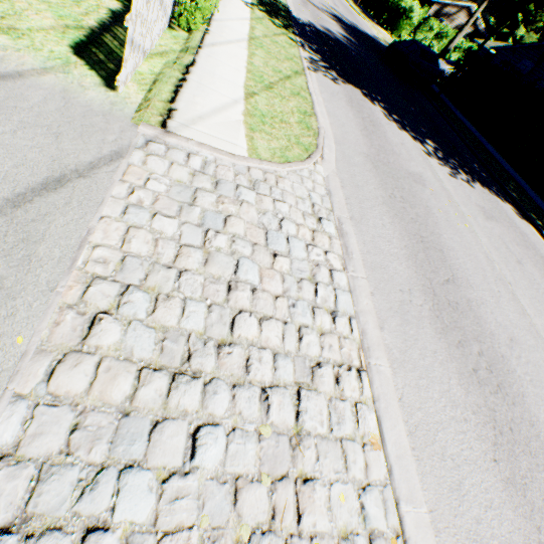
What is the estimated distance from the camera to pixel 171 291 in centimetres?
315

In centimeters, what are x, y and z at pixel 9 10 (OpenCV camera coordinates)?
(-415, -413, 459)

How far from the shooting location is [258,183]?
16.3 ft

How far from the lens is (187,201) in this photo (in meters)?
4.00

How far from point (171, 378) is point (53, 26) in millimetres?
6122

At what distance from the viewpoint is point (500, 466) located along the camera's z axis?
4.01 m

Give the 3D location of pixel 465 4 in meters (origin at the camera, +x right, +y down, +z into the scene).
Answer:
(27.66, -38.58, 45.89)

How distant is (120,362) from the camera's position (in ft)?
8.44

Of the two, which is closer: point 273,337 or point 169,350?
point 169,350

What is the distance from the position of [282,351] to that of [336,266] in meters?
1.80

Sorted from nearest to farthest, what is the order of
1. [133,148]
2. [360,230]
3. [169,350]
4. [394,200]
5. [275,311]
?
1. [169,350]
2. [275,311]
3. [133,148]
4. [360,230]
5. [394,200]

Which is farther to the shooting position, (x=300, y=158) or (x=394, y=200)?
(x=394, y=200)

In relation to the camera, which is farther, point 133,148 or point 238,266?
point 133,148

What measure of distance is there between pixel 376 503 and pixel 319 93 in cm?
989

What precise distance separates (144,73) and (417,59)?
18506mm

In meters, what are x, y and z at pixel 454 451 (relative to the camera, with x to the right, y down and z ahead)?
(1.98, 1.95, 3.78)

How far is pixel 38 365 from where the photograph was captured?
7.55ft

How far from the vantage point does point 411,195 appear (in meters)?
7.88

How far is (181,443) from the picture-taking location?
8.05 ft

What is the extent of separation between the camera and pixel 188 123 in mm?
4968

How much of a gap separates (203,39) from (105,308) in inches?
299

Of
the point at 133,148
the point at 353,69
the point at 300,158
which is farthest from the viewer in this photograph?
the point at 353,69

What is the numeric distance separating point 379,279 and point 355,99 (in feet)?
28.1
